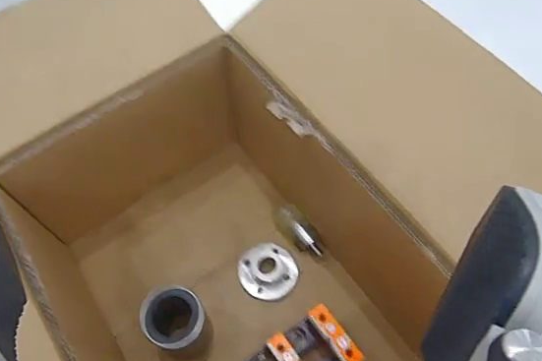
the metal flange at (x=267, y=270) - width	5.6cm
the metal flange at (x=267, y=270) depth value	46.5cm
